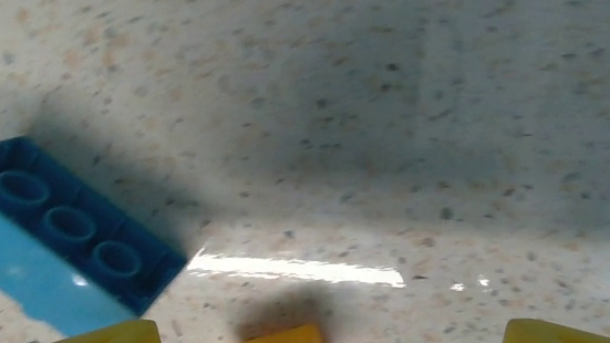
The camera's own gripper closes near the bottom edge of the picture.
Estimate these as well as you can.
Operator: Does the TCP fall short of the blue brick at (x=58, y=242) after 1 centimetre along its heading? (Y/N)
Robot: Y
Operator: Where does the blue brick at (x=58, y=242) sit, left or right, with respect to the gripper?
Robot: left
